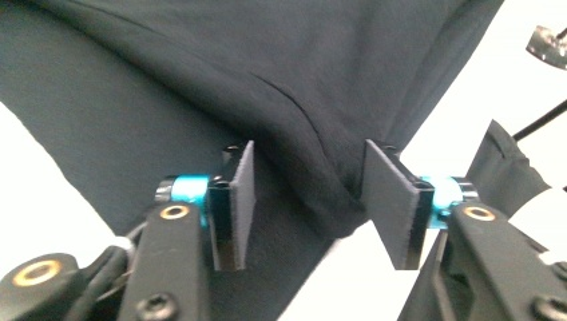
Can you tell how far the cloth @ x=314, y=194 is from the camera?

roughly 13.9 centimeters

What distance is there between the cloth @ x=314, y=194 and the spot at x=452, y=47?

roughly 15.5 centimeters

Camera distance of the spot at x=177, y=224?

roughly 6.8 centimeters

Guess how far the spot at x=159, y=114 is from the lens.

roughly 14.4 centimeters

